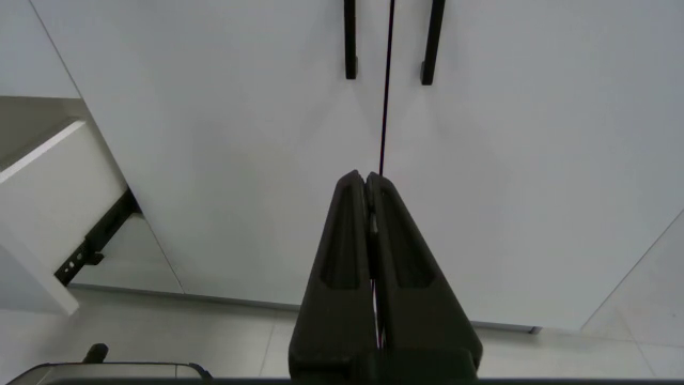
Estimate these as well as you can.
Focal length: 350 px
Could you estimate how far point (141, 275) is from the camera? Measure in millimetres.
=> approximately 697 millimetres
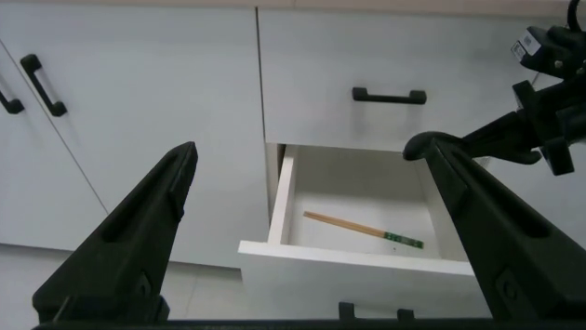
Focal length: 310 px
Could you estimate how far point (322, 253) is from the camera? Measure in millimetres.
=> approximately 364 millimetres
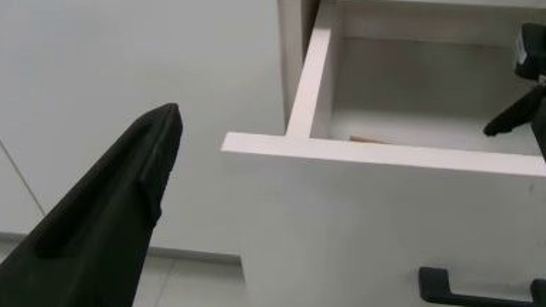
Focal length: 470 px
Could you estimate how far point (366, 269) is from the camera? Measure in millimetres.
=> approximately 336 millimetres
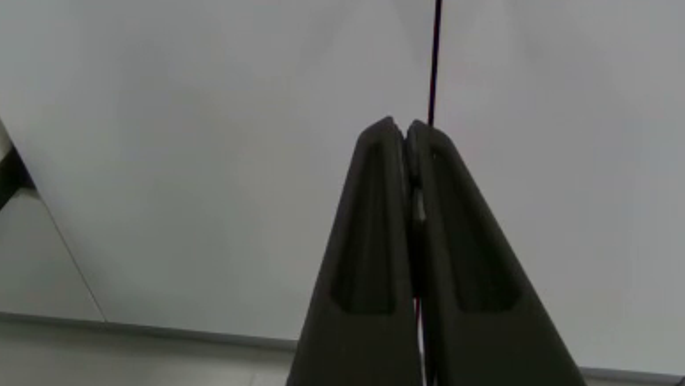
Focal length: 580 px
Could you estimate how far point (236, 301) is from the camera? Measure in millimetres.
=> approximately 680 millimetres
